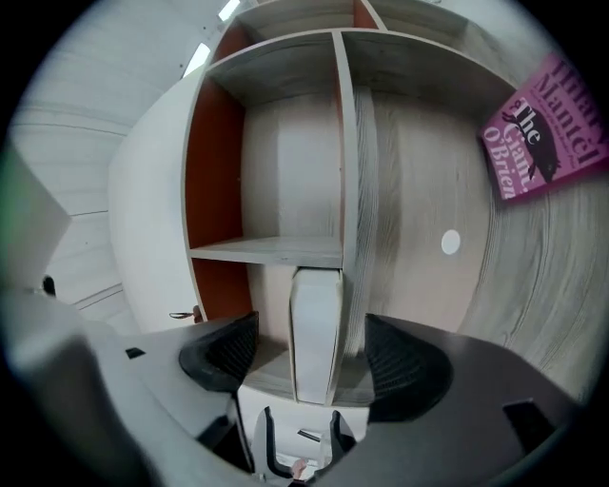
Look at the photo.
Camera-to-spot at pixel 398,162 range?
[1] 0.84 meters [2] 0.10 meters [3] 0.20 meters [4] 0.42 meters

[3]

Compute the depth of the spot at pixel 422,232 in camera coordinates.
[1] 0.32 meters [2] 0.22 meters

[2]

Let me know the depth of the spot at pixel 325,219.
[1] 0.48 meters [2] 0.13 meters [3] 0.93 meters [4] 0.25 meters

[4]

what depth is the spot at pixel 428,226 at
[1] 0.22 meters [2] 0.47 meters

[1]

